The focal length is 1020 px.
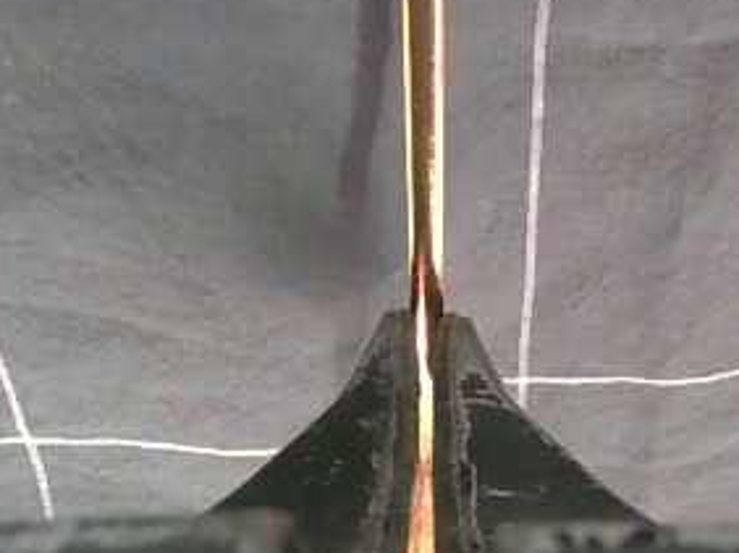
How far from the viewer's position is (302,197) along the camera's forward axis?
15.1 cm

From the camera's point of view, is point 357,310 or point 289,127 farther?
point 357,310

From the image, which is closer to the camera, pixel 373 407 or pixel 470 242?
pixel 373 407

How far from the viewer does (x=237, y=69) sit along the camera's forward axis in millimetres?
137

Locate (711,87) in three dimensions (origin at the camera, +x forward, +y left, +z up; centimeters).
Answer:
(14.6, -5.1, 2.8)

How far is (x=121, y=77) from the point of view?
0.450ft

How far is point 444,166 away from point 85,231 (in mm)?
53

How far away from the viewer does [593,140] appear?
0.151 meters

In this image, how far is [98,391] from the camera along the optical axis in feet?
0.559

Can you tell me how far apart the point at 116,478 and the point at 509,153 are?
90 mm

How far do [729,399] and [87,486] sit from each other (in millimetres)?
116

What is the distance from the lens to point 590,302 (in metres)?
0.170

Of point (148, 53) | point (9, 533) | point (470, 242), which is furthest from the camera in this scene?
point (470, 242)

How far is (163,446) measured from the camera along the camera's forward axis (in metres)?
0.179

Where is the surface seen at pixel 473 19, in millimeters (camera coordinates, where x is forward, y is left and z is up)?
(137, -14, 35)

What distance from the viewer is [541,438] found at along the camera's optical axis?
9.8cm

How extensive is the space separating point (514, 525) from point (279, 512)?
1.8 centimetres

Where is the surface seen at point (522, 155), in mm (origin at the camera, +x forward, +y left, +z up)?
(152, -23, 18)

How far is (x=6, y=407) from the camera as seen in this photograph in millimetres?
172

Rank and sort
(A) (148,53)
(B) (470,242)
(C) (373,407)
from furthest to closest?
1. (B) (470,242)
2. (A) (148,53)
3. (C) (373,407)

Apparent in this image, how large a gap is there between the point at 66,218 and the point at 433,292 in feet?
0.177

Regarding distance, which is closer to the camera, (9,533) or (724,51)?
(9,533)

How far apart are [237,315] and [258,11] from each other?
51 mm
